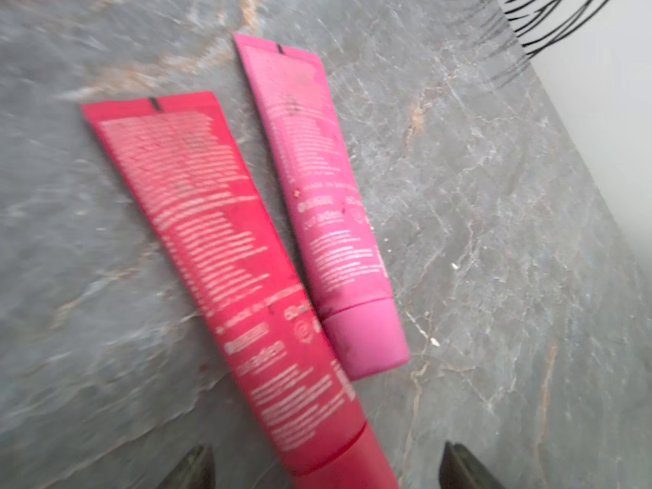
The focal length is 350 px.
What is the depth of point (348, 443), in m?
0.10
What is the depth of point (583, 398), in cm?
23.3
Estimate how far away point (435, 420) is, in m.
0.16
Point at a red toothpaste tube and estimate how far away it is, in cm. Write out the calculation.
Pixel: (167, 140)
Edges: (210, 330), (299, 280)
Apparent size = √((299 − 210)² + (330 − 280)²) = 102 px
Physical size ≈ 3.2 cm
Depth = focal length × physical size ÷ apparent size = 350 × 3.2 ÷ 102 = 11.0 cm
